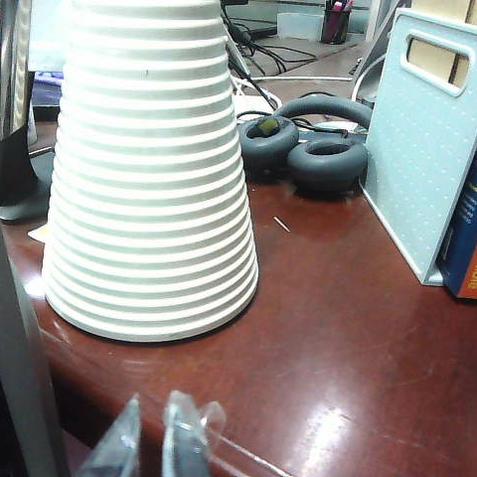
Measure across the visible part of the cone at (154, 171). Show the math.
True span ≈ 12.6 cm
Edges: (53, 171), (243, 171)
Span in pixels = 243 − 53 = 190 px
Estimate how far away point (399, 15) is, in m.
0.426
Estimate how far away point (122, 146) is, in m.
0.255
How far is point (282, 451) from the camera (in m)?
0.232
